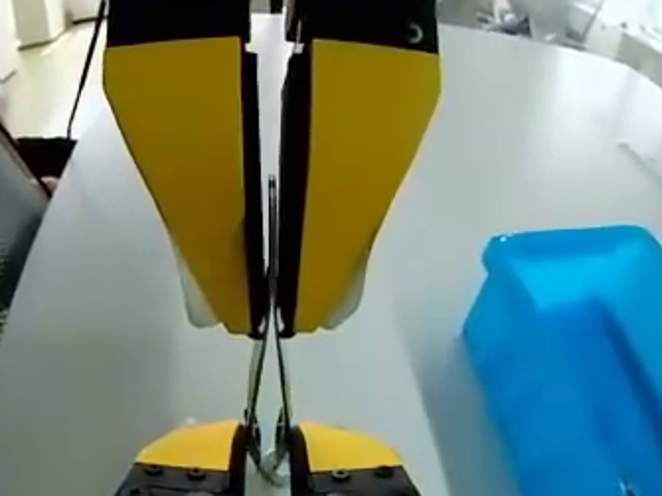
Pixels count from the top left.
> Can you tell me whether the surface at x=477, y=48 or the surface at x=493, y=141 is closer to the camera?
the surface at x=493, y=141
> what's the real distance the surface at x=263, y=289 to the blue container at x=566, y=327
19.1 cm
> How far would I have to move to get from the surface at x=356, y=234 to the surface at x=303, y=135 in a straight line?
1.7 cm
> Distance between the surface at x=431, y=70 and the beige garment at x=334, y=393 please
can't see any beige garment
